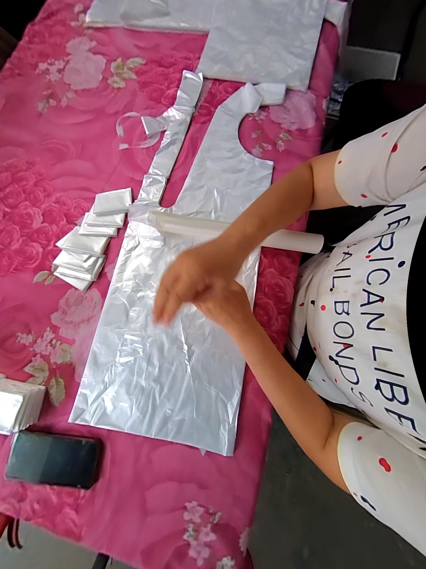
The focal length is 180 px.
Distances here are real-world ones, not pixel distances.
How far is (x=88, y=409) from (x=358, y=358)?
450 mm

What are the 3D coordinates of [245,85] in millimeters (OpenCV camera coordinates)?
(84, -524, 476)

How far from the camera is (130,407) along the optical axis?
0.339m

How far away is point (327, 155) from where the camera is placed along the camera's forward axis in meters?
0.278

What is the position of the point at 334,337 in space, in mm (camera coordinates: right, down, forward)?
(163, 72, 243)

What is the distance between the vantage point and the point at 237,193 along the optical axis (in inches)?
16.83

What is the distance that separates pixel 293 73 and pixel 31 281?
2.722 feet

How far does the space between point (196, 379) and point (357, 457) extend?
24.1 cm

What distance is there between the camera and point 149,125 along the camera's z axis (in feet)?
1.527

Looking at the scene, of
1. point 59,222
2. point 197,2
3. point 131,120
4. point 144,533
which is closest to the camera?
point 144,533

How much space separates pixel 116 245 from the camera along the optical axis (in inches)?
16.28

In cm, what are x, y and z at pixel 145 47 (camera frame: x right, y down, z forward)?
(-19.8, -69.0, 52.8)

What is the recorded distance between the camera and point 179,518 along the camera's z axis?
30.5 cm

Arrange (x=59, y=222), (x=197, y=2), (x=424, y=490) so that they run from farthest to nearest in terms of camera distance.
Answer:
(x=197, y=2), (x=59, y=222), (x=424, y=490)

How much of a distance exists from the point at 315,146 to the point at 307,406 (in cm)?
56.8

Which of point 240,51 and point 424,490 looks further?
point 240,51

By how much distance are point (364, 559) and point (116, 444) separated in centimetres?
124.0

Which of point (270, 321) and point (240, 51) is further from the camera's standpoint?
point (240, 51)

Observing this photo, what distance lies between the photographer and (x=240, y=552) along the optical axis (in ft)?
0.986

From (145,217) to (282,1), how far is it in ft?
2.529

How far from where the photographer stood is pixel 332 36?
1.705ft

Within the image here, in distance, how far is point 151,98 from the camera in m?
0.494
